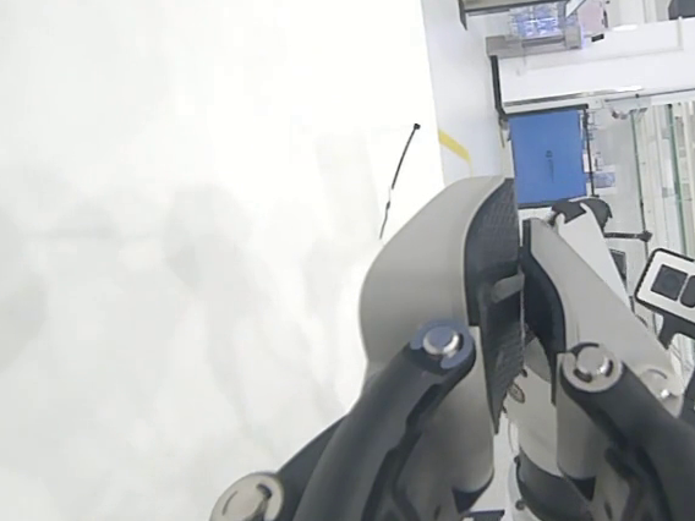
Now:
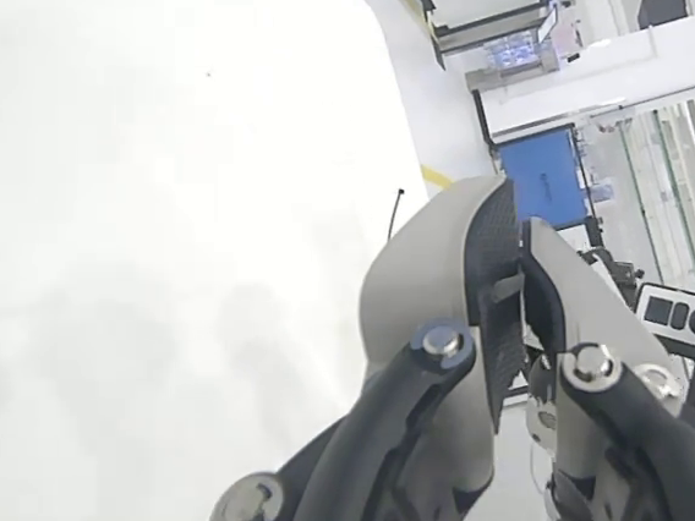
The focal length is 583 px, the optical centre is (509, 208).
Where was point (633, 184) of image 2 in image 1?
[636, 175]
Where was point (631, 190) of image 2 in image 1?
[633, 181]
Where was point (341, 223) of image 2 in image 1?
[344, 156]
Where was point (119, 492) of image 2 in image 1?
[63, 403]
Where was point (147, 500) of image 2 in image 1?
[95, 417]
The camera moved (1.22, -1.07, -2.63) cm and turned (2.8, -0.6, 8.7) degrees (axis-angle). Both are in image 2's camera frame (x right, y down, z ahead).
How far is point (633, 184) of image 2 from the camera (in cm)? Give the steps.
Match in image 1: (636, 175)
Lens distortion: small
With the camera's turn undone = (636, 175) rotated by (-2.8, 0.6, -8.7) degrees = (638, 184)
Parallax in x = 638 - 633 = 5 px, too small to triangulate
Depth: about 457.7 cm
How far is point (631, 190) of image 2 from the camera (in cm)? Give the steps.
Match in image 1: (633, 181)
Lens distortion: small
With the camera's turn undone = (633, 181) rotated by (-2.8, 0.6, -8.7) degrees = (636, 190)
Parallax in x = 636 - 631 = 5 px, too small to triangulate
Depth: about 466.1 cm
